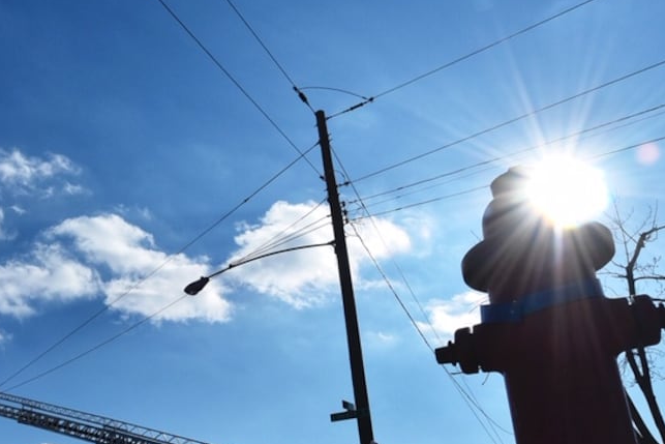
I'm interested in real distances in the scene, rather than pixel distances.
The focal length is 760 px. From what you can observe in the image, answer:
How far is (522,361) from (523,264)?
358mm

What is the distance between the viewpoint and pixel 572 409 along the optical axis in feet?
8.89

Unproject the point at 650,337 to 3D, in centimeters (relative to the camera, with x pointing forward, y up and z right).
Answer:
(287, -42, 105)

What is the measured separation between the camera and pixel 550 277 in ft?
9.58

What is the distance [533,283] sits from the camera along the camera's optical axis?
2.95 metres

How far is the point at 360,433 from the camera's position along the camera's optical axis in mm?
13553

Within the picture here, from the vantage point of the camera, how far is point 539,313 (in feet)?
9.35

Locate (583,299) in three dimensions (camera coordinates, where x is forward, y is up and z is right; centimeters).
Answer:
(284, -29, 83)

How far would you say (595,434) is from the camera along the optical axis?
268 centimetres

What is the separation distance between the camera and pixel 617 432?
271 cm

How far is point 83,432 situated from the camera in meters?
36.0

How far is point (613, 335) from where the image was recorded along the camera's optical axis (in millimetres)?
2828

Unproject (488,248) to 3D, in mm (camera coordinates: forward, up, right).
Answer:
(3044, -120, 551)
